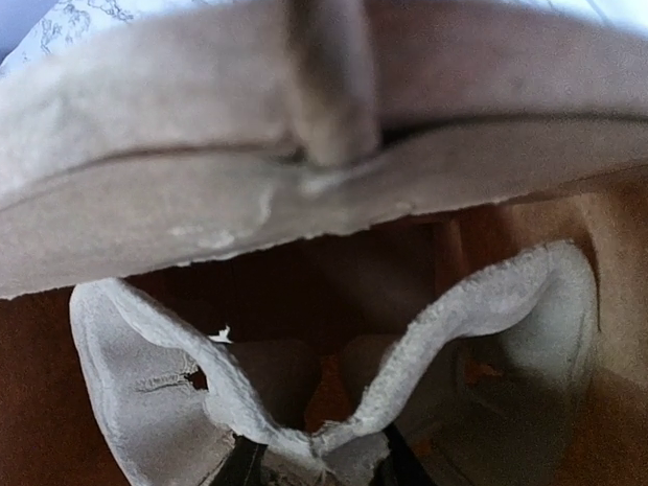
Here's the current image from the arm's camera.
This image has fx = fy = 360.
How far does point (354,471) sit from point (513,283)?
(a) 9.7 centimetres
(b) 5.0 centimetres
(b)
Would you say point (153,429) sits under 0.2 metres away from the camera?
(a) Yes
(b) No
(a)
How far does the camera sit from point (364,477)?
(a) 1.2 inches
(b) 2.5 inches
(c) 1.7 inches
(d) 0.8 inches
(b)
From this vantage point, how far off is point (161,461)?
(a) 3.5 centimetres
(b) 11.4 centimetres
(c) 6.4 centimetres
(b)
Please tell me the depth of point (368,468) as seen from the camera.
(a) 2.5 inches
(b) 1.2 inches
(a)
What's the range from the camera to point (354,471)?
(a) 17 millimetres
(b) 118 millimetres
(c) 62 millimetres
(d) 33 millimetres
(c)
